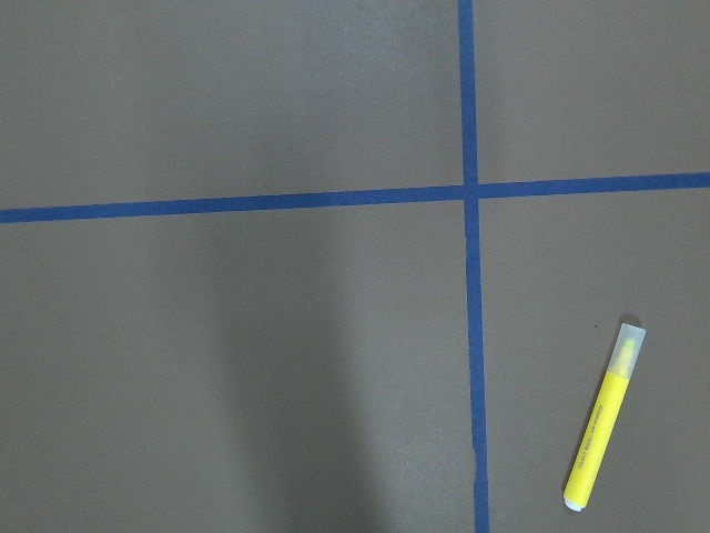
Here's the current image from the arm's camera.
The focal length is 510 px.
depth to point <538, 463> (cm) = 36
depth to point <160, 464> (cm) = 38
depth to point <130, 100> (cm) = 37
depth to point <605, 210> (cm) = 35
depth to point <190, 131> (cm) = 37
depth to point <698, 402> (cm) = 35
